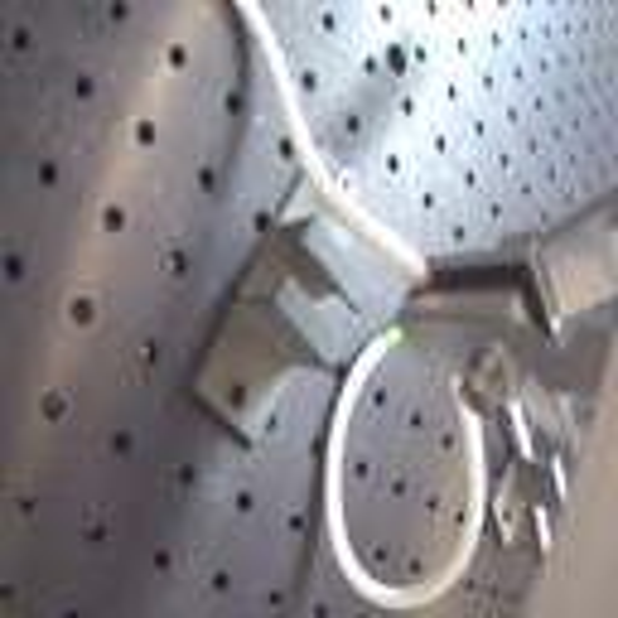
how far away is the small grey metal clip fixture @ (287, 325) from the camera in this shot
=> around 16.4 centimetres
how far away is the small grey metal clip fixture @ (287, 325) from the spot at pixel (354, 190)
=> around 5.9 centimetres
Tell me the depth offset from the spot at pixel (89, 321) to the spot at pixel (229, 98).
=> around 2.8 centimetres
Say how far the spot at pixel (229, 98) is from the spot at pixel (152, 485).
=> around 10.7 centimetres
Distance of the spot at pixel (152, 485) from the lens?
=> around 16.2 centimetres
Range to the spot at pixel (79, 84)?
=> around 15.2 centimetres
